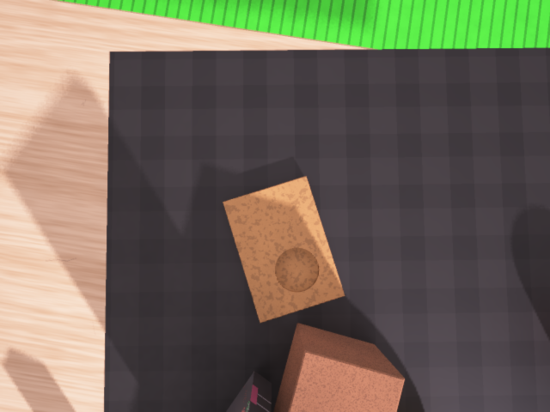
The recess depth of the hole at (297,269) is 0.6 centimetres.
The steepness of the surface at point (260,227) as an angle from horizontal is 0°.
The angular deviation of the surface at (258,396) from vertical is 0°.
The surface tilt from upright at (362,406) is 90°.
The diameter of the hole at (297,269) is 3.1 centimetres.
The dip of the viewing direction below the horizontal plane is 86°.
